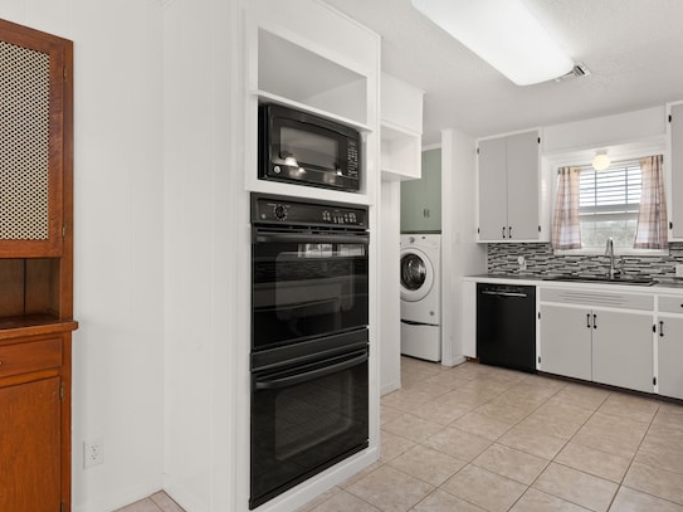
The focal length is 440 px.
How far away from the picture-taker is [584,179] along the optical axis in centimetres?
436

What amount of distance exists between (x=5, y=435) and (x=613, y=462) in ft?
9.73

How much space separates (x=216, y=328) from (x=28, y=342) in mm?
699

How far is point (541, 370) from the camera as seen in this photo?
4033 mm

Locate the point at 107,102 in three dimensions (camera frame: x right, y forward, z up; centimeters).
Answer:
(-109, 209, 71)

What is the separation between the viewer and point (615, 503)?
6.71 ft

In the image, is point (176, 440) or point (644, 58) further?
point (644, 58)

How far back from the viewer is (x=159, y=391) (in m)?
2.25

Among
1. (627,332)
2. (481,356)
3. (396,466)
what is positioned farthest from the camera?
(481,356)

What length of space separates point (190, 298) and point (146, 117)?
0.93 meters

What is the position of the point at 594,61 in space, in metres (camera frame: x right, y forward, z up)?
(1.63, 2.77, 1.25)

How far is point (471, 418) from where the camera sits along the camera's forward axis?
309 centimetres

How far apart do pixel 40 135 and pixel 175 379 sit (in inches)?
48.3

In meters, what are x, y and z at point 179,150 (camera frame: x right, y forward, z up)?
(-0.78, 2.16, 0.51)

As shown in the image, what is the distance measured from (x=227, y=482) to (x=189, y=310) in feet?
2.53

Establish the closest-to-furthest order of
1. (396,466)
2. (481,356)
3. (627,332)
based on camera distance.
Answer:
(396,466) < (627,332) < (481,356)

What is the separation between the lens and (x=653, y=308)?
3.40 m

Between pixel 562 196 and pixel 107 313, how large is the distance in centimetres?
417

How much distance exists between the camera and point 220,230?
188 centimetres

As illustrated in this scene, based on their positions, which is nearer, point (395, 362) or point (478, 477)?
point (478, 477)

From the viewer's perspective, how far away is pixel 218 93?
6.27 ft

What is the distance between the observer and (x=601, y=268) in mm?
4205

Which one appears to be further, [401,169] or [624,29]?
[401,169]
